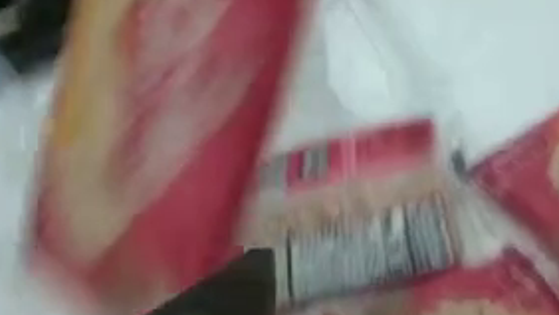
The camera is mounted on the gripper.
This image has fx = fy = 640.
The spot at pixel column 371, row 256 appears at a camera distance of 0.30 m.
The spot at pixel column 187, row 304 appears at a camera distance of 0.08 m.
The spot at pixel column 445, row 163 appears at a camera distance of 0.32 m.
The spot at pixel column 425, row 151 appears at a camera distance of 0.33 m.
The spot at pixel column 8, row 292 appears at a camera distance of 0.40 m.
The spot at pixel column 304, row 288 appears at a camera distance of 0.30 m.
